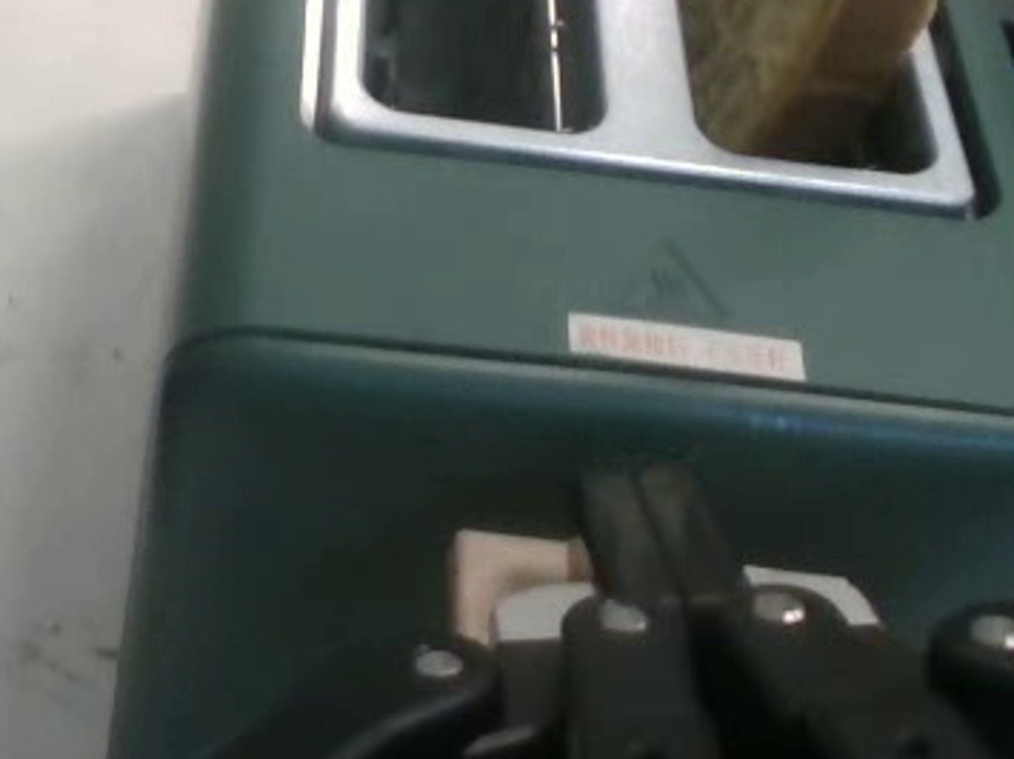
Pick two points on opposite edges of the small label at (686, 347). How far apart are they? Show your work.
Physical size ~ 3.1 cm
Edges: (568, 332), (803, 362)
Apparent size = sqrt((803 - 568)**2 + (362 - 332)**2) = 237 px
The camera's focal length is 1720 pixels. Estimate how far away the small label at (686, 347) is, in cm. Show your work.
Depth = focal length * physical size / apparent size = 1720 * 3.1 / 237 = 22.5 cm
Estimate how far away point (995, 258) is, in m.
0.241
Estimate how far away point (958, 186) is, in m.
0.249
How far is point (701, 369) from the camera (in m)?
0.221
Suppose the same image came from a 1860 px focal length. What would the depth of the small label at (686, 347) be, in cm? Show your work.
Depth = focal length * physical size / apparent size = 1860 * 3.1 / 237 = 24.3 cm
